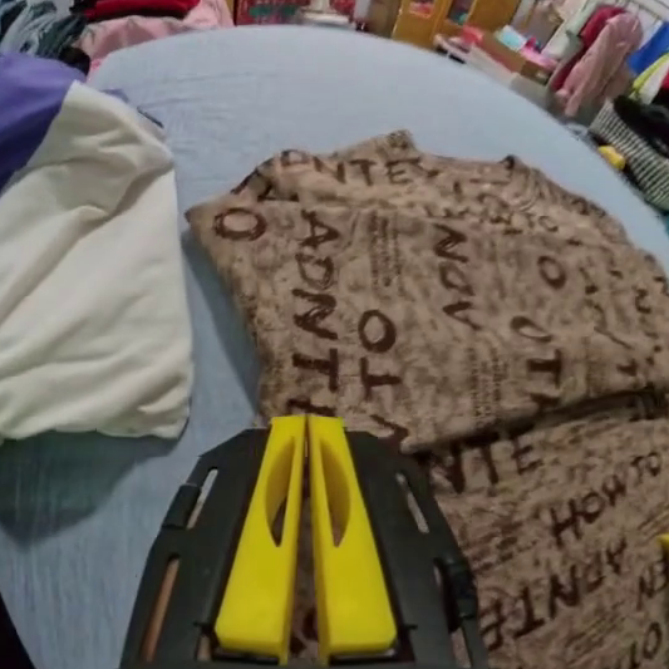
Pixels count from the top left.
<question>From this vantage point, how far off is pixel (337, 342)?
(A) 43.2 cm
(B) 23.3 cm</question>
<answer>(B) 23.3 cm</answer>
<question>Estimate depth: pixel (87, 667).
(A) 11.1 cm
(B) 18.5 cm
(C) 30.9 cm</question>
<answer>(A) 11.1 cm</answer>
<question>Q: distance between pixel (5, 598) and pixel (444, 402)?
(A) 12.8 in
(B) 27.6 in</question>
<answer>(A) 12.8 in</answer>
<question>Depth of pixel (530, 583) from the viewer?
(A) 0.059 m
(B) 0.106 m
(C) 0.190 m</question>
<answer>(C) 0.190 m</answer>
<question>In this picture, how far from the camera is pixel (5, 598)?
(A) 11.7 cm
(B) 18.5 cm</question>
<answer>(A) 11.7 cm</answer>
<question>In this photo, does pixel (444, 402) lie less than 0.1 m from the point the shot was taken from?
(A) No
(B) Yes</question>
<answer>(A) No</answer>
